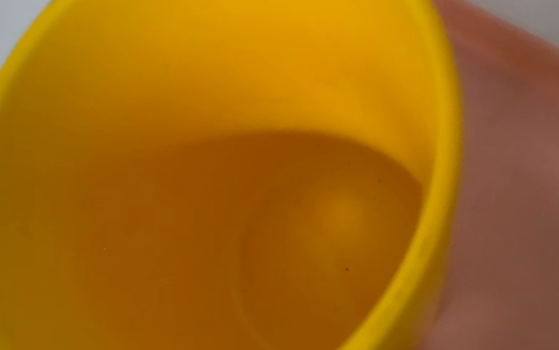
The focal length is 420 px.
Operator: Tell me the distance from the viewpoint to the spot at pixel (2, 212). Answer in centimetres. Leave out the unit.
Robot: 8.2
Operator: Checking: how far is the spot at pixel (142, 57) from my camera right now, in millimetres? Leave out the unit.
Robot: 92
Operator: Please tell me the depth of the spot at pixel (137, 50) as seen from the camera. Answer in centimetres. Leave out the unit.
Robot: 9.1
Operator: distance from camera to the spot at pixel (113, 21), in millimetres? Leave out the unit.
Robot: 87
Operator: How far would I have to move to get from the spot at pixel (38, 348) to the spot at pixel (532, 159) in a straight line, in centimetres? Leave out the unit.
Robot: 14.6
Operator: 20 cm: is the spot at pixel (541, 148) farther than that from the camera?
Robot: No
